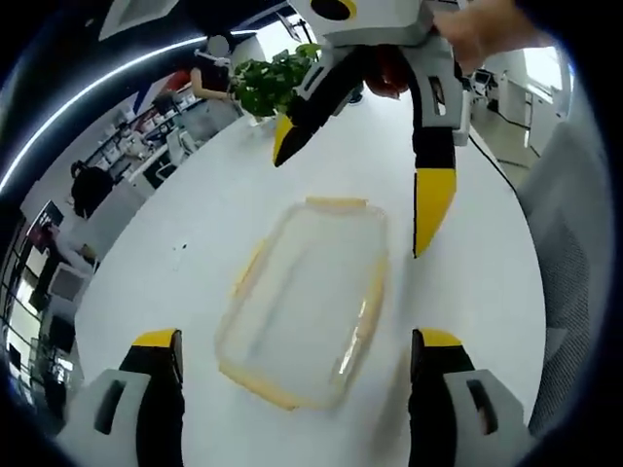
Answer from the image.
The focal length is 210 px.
depth reading for the spot at 471,239: 0.197 m
the white table near 185,283 depth: 0.299 m
distant one of the spot at 309,271, the potted green plant near 271,86: the potted green plant near 271,86
